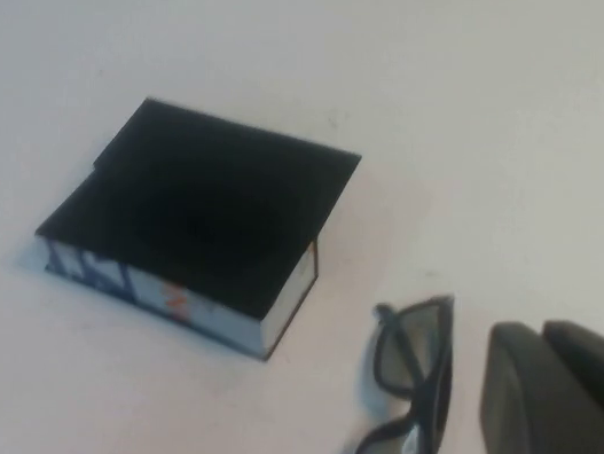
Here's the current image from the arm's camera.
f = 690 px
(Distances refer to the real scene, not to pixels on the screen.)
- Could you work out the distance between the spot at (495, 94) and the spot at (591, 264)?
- 0.168 metres
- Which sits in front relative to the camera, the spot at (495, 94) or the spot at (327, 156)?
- the spot at (327, 156)
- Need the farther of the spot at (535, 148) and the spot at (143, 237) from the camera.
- the spot at (535, 148)
